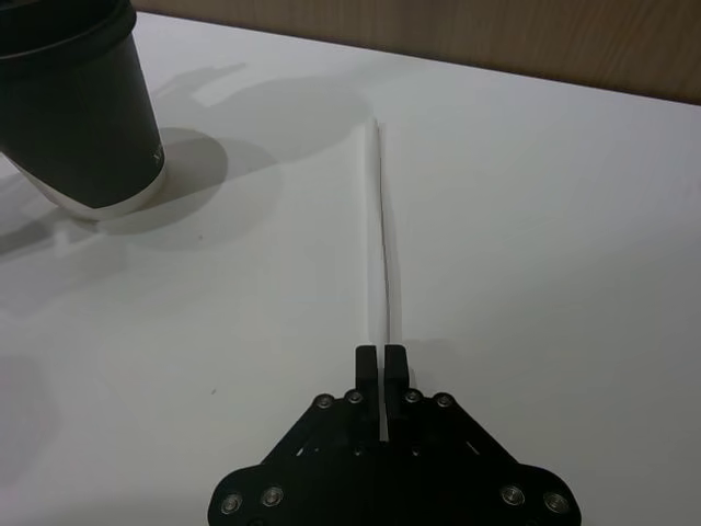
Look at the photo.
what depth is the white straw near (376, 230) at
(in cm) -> 22.9
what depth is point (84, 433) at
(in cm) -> 16.7
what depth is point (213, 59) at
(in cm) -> 34.2
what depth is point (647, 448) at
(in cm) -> 16.3
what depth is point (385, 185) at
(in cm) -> 25.3
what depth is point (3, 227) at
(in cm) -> 22.8
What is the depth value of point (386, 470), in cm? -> 10.8
